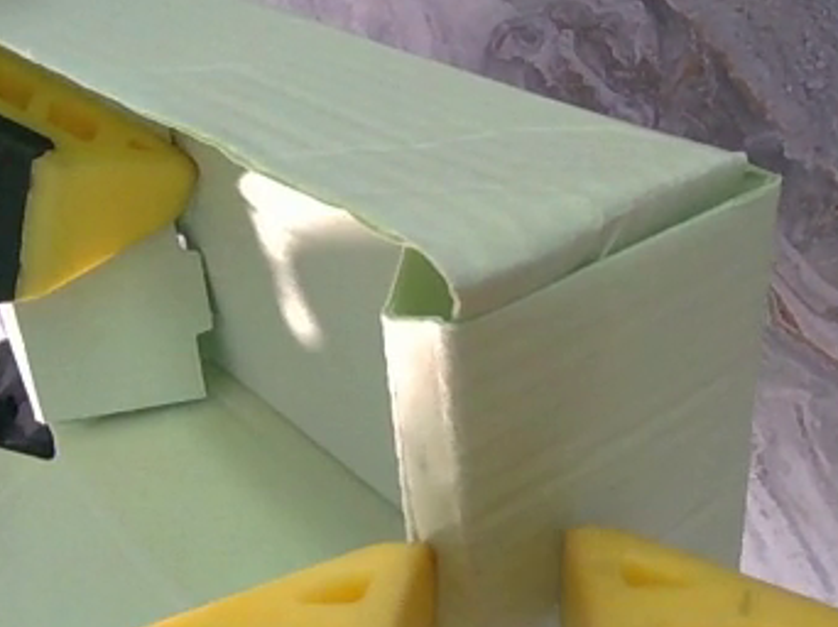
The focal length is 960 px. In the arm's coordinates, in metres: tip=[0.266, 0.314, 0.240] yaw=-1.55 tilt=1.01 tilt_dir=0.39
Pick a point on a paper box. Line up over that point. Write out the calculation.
Paper box: pixel (479, 344)
Going straight down, the gripper lands at: (496, 578)
Offset right in the picture ≈ 0.011 m
Offset up in the picture ≈ 0.016 m
Picture right, in the arm's axes = (cos(yaw), sin(yaw)) = (cos(-1.55), sin(-1.55)) = (0.021, -1.000)
Picture up, in the arm's axes = (-sin(yaw), cos(yaw)) = (1.000, 0.021)
Move = offset right * picture right + offset up * picture up = 0.011 * (0.021, -1.000) + 0.016 * (1.000, 0.021) = (0.016, -0.011) m
Goal = tip + move = (0.266, 0.314) + (0.016, -0.011) = (0.282, 0.303) m
Length of the move = sqrt(0.016^2 + (-0.011)^2) = 0.019 m
Lined up already (within 0.02 m)? 0.019 < 0.02, so yes
